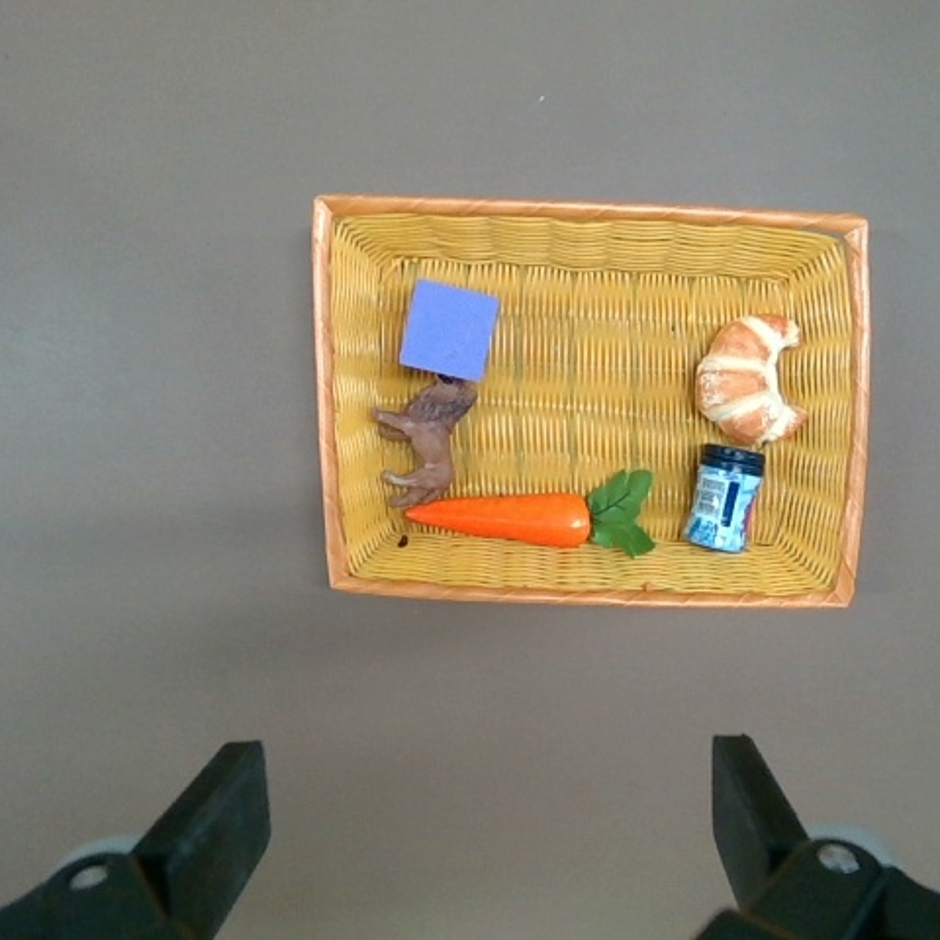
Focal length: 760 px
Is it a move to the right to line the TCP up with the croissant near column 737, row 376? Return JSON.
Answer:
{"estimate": true}
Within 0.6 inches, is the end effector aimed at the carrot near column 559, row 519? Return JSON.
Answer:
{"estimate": false}
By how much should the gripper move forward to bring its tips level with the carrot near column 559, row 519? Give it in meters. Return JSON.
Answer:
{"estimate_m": 0.422}
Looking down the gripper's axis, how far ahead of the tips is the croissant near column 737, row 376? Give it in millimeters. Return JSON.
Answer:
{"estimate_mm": 408}
